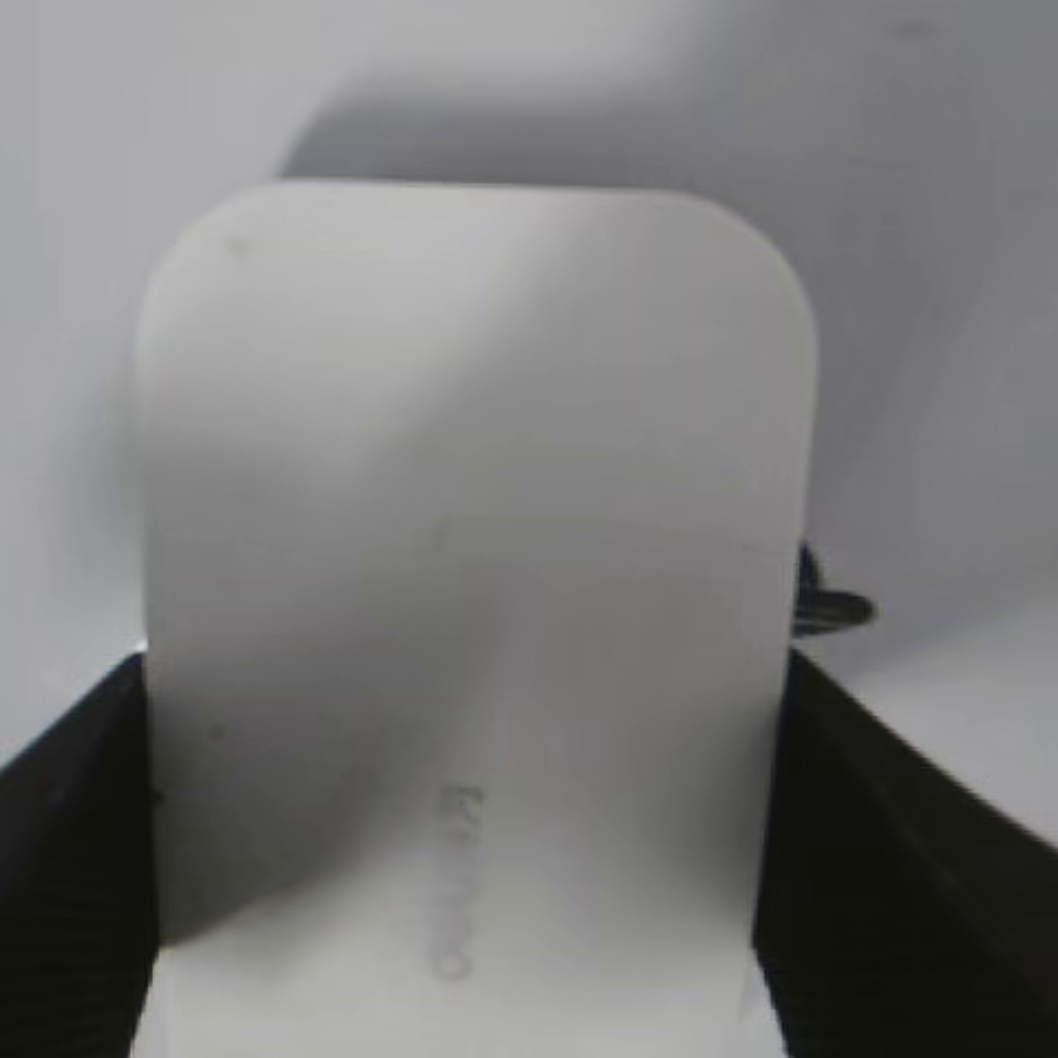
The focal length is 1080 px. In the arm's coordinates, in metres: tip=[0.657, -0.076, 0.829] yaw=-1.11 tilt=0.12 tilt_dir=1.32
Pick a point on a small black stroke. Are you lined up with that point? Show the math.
Small black stroke: pixel (829, 599)
Going straight down, the gripper lands at: (454, 715)
Offset right in the image ~ 0.051 m
Offset up in the image ~ -0.003 m
Image right, in the arm's axes = (cos(yaw), sin(yaw)) = (cos(-1.11), sin(-1.11)) = (0.445, -0.896)
Image up, in the arm's axes = (-sin(yaw), cos(yaw)) = (0.896, 0.445)
Move = offset right * image right + offset up * image up = 0.051 * (0.445, -0.896) + (-0.003) * (0.896, 0.445) = (0.020, -0.047) m
New position = tip + move = (0.657, -0.076) + (0.020, -0.047) = (0.677, -0.123) m
Length of the move = sqrt(0.020**2 + (-0.047)**2) = 0.051 m
Lined up (within 0.02 m)? 0.051 >= 0.02, so no
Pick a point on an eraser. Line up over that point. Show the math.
Eraser: pixel (464, 551)
Going straight down, the gripper lands at: (454, 715)
Offset right in the image ~ 0.003 m
Offset up in the image ~ 0.028 m
Image right, in the arm's axes = (cos(yaw), sin(yaw)) = (cos(-1.11), sin(-1.11)) = (0.445, -0.896)
Image up, in the arm's axes = (-sin(yaw), cos(yaw)) = (0.896, 0.445)
Move = offset right * image right + offset up * image up = 0.003 * (0.445, -0.896) + 0.028 * (0.896, 0.445) = (0.026, 0.010) m
New position = tip + move = (0.657, -0.076) + (0.026, 0.010) = (0.683, -0.066) m
Length of the move = sqrt(0.026**2 + 0.010**2) = 0.028 m
Lined up before the move (within 0.02 m)? 0.028 >= 0.02, so no
